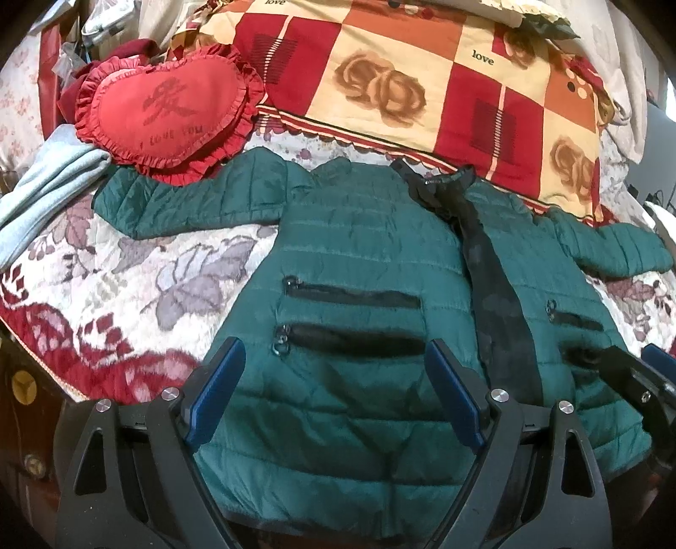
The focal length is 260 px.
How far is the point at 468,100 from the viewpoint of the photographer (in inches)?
16.47

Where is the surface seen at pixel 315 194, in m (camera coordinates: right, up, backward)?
(-0.026, 0.110, -0.335)

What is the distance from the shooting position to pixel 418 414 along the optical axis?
0.14m

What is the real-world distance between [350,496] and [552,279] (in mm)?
311

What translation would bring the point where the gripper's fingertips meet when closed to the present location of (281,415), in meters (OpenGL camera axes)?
(-0.034, -0.054, -0.017)

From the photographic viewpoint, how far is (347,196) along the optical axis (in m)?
0.34

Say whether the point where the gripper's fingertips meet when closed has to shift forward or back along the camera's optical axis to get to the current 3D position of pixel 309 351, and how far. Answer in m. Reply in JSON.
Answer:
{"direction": "forward", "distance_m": 0.048}

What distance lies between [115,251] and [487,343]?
0.51m

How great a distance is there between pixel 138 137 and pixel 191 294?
0.39 metres

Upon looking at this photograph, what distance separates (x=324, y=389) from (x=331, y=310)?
0.07 m

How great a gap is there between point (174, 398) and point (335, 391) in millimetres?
110

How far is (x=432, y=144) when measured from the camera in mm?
450

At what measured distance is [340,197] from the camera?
1.100ft

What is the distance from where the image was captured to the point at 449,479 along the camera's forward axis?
0.11m

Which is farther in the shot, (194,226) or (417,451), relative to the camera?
(194,226)

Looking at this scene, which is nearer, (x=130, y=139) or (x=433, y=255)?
(x=433, y=255)

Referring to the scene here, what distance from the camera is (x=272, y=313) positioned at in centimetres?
20.0

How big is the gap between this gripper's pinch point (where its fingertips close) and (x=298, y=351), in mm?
58

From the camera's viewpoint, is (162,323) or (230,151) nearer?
(162,323)

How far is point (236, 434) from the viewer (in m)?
0.14

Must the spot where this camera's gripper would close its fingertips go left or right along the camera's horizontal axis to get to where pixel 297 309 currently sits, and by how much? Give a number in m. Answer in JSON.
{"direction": "left", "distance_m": 0.029}

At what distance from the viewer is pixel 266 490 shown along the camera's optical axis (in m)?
0.11

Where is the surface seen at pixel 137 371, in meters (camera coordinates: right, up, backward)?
(-0.188, -0.091, -0.184)

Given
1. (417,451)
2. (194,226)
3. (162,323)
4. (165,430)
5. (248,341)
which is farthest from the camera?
(194,226)

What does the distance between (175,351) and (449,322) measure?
0.23 meters

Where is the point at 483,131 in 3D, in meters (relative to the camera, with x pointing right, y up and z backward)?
(0.322, 0.314, -0.434)

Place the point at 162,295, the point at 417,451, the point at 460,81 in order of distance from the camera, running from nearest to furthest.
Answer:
the point at 417,451 → the point at 162,295 → the point at 460,81
